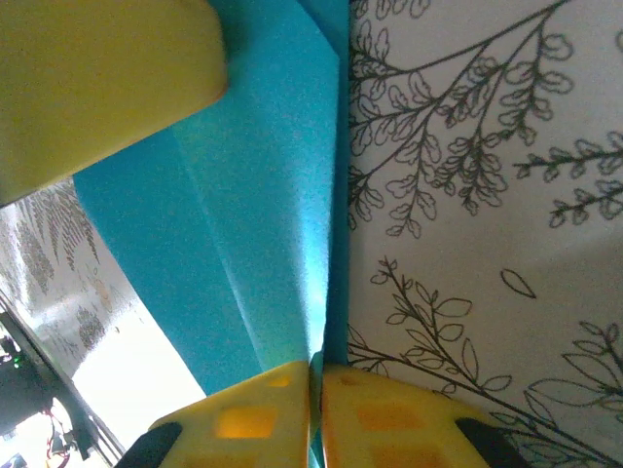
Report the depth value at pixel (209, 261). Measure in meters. 0.106 m.
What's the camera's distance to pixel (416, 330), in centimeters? 7.0 cm.
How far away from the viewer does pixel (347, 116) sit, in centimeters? 6.5 cm.
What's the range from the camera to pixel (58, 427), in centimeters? 35.5 cm.
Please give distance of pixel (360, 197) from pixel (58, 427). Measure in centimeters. 42.5 cm.
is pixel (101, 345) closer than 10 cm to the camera Nope.
